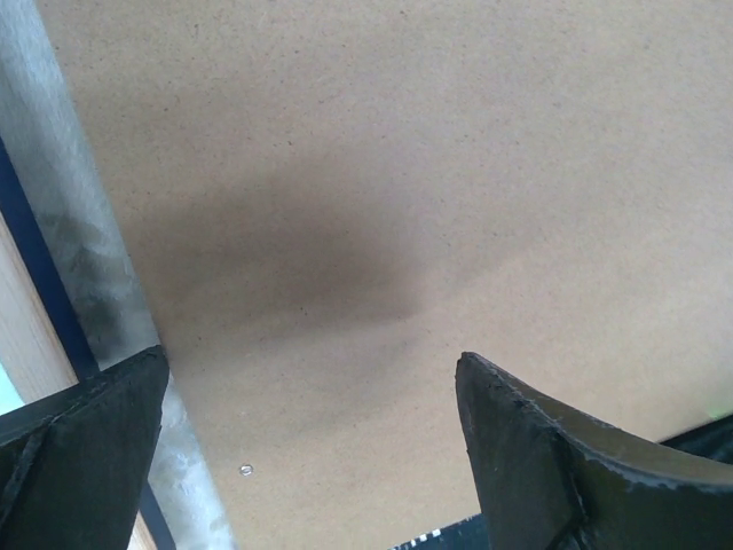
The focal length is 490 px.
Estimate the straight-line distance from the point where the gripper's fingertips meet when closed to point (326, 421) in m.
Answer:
0.045

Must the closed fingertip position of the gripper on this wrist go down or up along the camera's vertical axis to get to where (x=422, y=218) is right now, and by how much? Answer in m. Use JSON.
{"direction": "up", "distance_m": 0.043}

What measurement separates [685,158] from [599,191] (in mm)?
35

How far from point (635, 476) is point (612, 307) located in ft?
0.513

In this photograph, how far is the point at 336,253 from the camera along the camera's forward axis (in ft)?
0.485

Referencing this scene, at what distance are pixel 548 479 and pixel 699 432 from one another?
0.882ft

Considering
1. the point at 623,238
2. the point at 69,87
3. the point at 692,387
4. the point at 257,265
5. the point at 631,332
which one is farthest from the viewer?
the point at 692,387

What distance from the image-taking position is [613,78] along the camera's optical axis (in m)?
0.151

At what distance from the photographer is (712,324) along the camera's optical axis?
237mm

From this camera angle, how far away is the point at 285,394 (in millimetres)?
168

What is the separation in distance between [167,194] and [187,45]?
36 mm

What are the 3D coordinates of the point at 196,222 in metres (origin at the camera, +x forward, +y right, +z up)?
(0.128, -0.045, 0.014)

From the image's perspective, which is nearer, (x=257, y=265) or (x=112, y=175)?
(x=112, y=175)

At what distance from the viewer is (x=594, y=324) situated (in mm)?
207

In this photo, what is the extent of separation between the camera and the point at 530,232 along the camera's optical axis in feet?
0.559

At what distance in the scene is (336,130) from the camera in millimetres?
129

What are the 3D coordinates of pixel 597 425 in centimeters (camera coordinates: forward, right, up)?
(9.3, 4.3, -2.8)

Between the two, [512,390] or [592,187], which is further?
[592,187]

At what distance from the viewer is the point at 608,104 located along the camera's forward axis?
15.5 cm

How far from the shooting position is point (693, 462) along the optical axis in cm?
7.5

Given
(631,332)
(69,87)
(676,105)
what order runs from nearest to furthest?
(69,87)
(676,105)
(631,332)

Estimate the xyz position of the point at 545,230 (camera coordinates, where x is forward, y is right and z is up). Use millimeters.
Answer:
(172, 61, 15)

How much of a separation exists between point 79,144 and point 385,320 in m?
0.103

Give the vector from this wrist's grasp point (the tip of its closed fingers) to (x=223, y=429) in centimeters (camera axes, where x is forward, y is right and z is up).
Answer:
(1.9, -3.3, -2.8)

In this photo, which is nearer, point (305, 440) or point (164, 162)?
point (164, 162)

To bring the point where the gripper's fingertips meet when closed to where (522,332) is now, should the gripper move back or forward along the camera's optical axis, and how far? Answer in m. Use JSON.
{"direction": "forward", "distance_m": 0.048}

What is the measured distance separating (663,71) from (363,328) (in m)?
0.123
